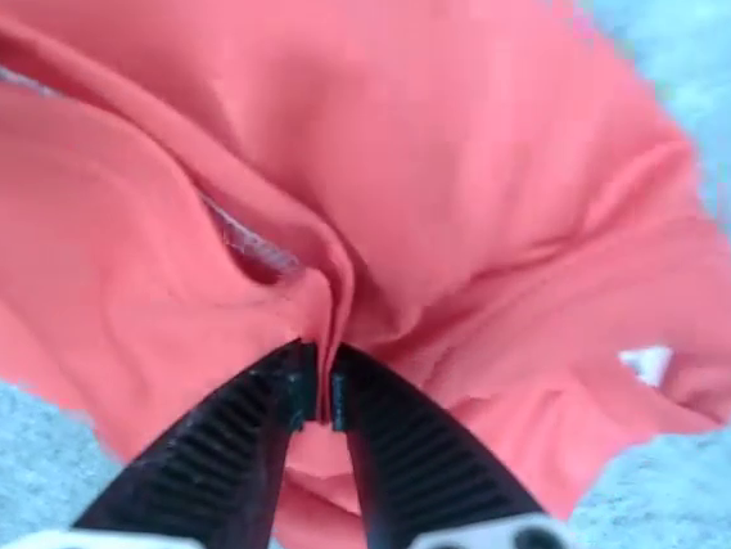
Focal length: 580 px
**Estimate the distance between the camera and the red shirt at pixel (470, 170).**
4.7 in

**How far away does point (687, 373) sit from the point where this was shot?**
5.5 in

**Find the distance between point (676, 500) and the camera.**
7.2 in

